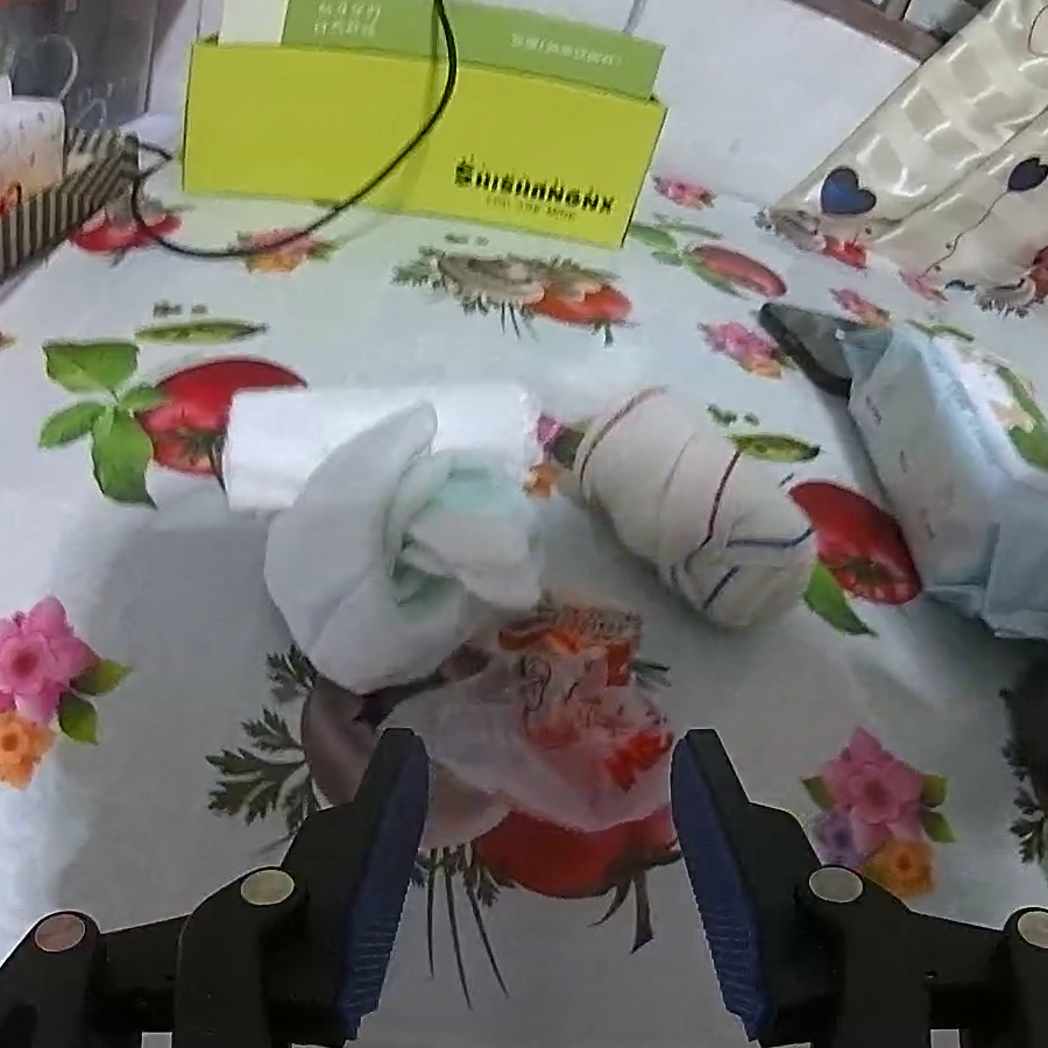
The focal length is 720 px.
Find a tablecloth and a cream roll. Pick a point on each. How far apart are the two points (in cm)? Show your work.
Tablecloth: pixel (1, 508), depth ≈ 18.0 cm
Cream roll: pixel (700, 519), depth ≈ 19.7 cm
Offset in the image plane ≈ 21.6 cm
Depth offset = 19.7 - 18.0 = 1.7 cm
Distance = sqrt(offset in the image plane^2 + depth offset^2) = sqrt(21.6^2 + 1.7^2) = 21.7 cm
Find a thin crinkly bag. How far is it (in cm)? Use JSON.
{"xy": [572, 729], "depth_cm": 18.2}
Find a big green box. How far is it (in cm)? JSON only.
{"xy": [296, 112], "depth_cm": 31.7}
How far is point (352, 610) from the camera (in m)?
0.150
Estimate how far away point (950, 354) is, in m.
0.268
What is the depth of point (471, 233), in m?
0.371
